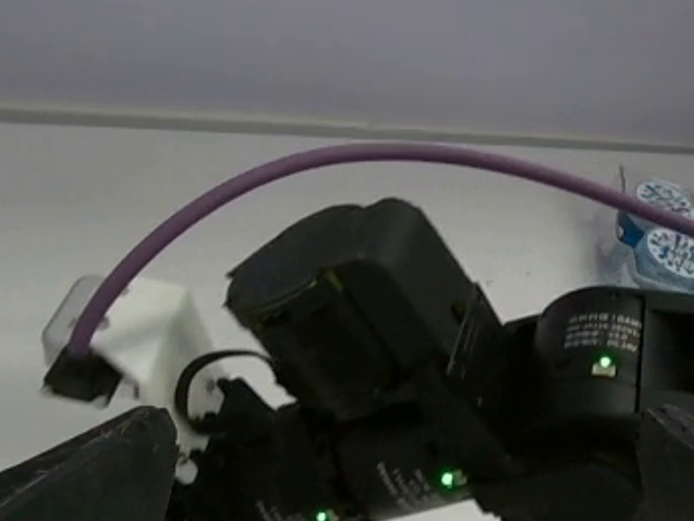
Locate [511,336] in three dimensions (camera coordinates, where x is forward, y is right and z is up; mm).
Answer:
(282, 60, -27)

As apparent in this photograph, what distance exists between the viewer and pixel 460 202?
0.729 m

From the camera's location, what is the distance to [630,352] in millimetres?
238

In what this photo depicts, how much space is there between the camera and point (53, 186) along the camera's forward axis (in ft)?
2.032

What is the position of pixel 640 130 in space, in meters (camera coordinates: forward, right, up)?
(0.928, 0.351, 0.156)

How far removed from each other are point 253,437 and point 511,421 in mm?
110

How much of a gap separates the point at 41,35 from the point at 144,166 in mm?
133

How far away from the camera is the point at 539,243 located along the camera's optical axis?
0.716m

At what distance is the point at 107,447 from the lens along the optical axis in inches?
4.95

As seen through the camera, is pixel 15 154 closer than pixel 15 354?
No

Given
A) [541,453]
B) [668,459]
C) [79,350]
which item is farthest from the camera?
[79,350]

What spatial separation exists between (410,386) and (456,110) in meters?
0.634

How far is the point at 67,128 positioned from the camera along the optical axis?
0.673 metres

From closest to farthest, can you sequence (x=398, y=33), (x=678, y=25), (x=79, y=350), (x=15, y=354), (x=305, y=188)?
(x=79, y=350)
(x=15, y=354)
(x=305, y=188)
(x=398, y=33)
(x=678, y=25)

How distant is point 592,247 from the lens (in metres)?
0.733

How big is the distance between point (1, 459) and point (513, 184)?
0.513m

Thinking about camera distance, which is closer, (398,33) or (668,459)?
(668,459)

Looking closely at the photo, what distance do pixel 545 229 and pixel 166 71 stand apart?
0.367 meters

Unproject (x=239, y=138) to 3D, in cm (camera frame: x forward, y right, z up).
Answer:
(71.7, -9.2, 10.5)

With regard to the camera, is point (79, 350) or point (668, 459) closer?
point (668, 459)

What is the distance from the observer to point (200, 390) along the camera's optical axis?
0.321 metres

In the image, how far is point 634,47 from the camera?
2.744ft

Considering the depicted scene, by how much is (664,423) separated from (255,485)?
201mm
